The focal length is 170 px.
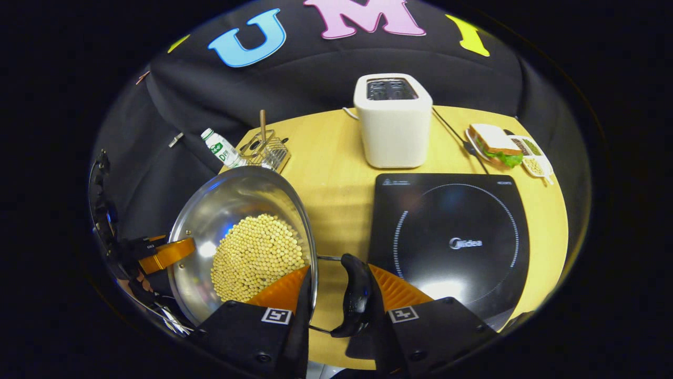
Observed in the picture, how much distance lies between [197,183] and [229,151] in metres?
0.649

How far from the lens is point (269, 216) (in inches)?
8.47

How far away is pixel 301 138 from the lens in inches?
19.74

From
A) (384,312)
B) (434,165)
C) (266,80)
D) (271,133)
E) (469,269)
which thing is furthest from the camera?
(266,80)

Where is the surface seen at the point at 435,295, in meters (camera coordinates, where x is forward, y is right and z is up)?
(0.153, 0.128, -0.149)

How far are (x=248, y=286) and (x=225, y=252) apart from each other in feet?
0.242

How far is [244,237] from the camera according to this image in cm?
20.5

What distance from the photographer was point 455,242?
0.183m

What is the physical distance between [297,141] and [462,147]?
469mm

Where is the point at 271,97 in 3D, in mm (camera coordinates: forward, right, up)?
(555, -267, 447)

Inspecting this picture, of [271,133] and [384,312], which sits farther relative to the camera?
[271,133]

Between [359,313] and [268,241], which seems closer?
[359,313]

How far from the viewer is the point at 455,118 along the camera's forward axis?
1.240ft

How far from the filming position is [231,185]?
200 millimetres

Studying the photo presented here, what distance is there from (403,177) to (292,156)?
0.318 meters

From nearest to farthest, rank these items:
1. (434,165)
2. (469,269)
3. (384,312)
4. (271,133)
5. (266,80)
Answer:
(384,312)
(469,269)
(434,165)
(271,133)
(266,80)

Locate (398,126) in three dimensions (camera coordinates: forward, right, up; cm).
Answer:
(23.3, 9.7, 11.8)

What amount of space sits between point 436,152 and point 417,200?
0.610 ft

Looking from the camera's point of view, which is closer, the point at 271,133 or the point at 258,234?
the point at 258,234

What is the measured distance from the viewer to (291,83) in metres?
0.507

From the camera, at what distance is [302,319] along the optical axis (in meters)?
0.061

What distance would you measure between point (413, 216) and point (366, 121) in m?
0.180

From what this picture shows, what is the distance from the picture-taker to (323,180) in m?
0.370
